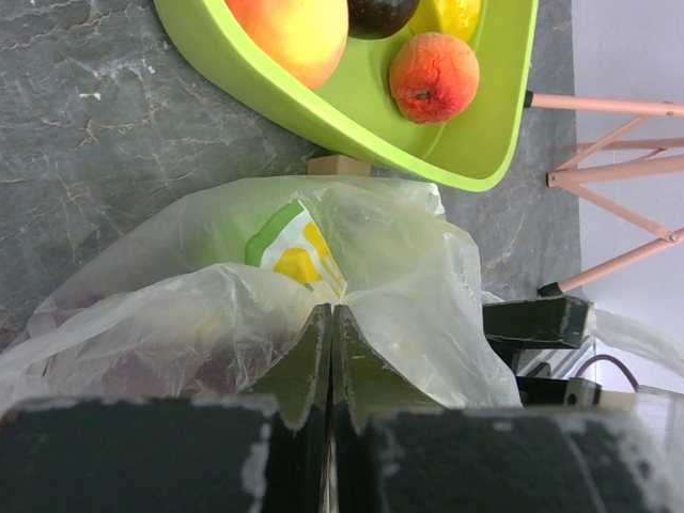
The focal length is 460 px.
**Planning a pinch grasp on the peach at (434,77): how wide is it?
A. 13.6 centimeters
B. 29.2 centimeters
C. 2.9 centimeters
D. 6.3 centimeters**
D. 6.3 centimeters

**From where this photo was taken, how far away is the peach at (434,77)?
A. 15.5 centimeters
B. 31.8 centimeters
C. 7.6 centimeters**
B. 31.8 centimeters

